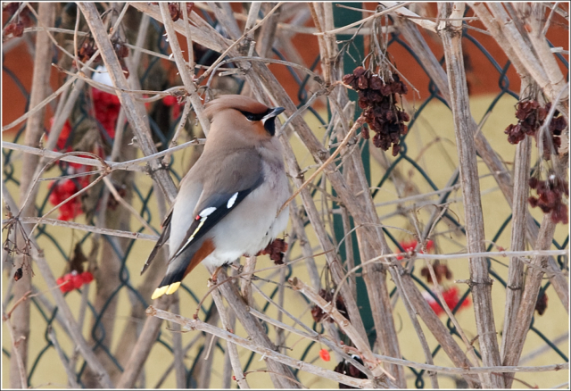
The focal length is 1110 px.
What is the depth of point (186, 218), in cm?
89.0
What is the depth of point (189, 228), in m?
0.882
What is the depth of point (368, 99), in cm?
80.7
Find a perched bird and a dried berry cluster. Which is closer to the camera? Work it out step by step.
Perched bird: pixel (227, 193), depth ~ 90.8 cm
Dried berry cluster: pixel (380, 107), depth ~ 80.9 cm
Depths: 80.9 < 90.8
Answer: dried berry cluster
